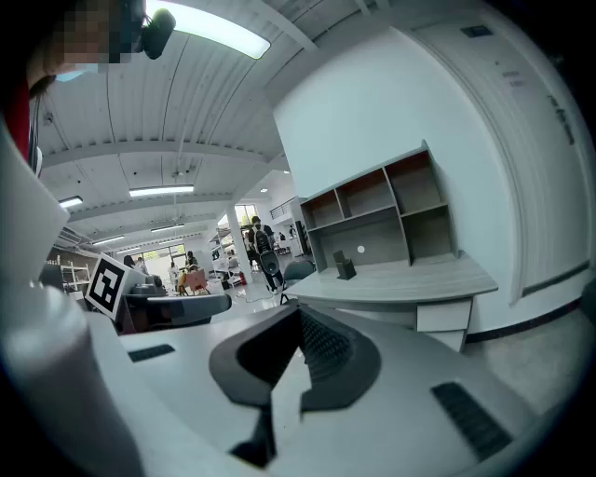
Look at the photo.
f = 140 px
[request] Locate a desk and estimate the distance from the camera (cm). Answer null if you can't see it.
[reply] [400, 279], 54 cm
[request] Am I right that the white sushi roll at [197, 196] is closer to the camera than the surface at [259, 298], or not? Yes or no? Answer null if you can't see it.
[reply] null
